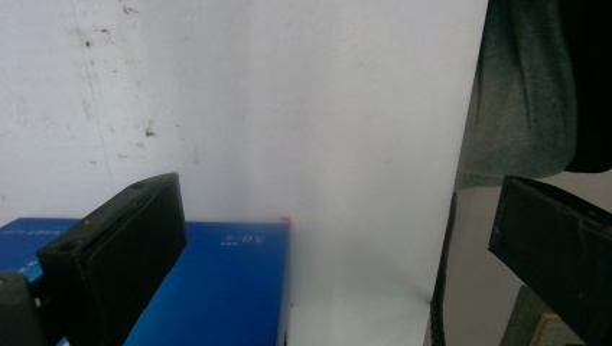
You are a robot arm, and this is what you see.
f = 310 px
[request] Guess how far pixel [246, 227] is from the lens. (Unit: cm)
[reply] 27
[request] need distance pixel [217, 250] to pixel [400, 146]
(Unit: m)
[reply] 0.17
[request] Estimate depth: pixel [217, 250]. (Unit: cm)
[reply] 24
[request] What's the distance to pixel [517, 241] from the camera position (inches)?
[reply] 3
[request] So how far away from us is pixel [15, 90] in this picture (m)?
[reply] 0.24
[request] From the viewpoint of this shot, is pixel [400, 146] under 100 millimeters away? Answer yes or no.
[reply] no
